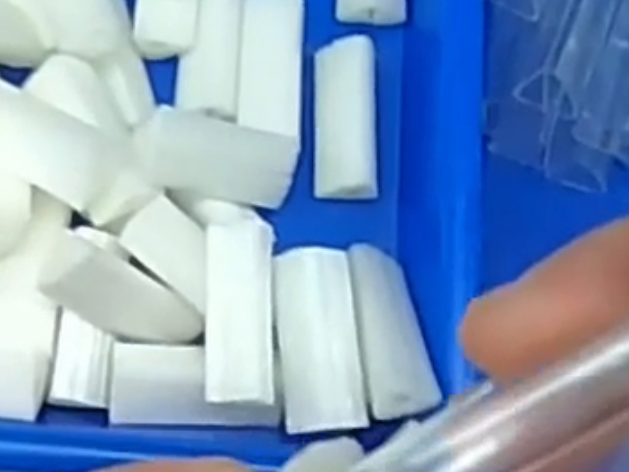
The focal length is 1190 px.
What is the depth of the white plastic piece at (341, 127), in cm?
34.2
